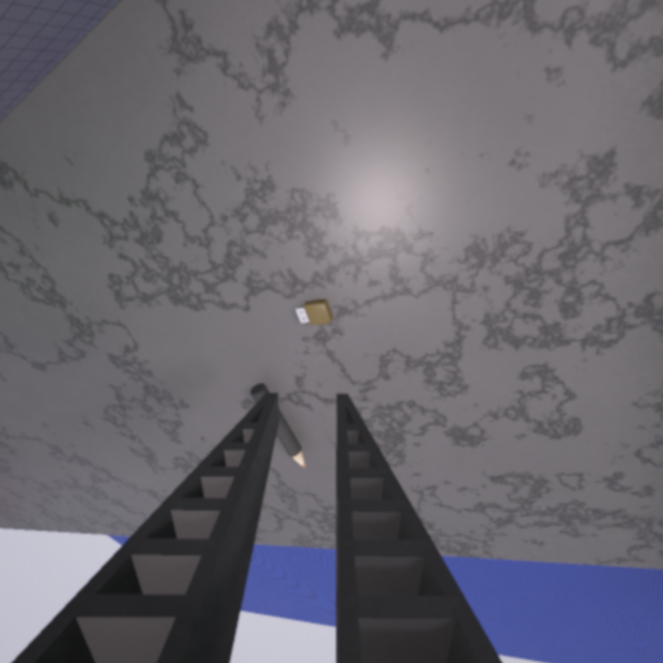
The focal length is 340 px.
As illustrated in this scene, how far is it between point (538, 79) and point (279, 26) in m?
0.140

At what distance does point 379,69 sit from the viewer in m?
0.179

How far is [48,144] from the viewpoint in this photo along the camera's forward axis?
0.839 feet

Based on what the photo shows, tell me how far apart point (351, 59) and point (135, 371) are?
387 mm

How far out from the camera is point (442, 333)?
270mm

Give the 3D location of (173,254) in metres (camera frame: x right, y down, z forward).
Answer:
(-0.136, -0.066, 0.289)

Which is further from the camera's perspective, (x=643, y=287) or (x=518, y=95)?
(x=643, y=287)

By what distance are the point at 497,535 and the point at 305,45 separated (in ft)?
1.744

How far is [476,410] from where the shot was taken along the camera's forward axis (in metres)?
0.311

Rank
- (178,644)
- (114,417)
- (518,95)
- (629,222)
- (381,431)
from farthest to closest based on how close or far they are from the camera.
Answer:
(114,417), (381,431), (629,222), (518,95), (178,644)

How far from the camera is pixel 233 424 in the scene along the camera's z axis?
42.4 cm

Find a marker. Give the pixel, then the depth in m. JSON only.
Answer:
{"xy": [284, 428], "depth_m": 0.379}

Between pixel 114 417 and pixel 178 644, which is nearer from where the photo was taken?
pixel 178 644

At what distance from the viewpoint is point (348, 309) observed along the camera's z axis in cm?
27.8

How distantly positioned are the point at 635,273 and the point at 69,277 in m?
0.470

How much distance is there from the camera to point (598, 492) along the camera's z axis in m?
0.336

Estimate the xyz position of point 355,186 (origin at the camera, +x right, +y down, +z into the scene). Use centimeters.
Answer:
(1.6, -9.6, 21.9)

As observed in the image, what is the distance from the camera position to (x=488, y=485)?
37.2cm

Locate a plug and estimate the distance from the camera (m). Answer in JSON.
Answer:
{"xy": [315, 311], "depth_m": 0.277}
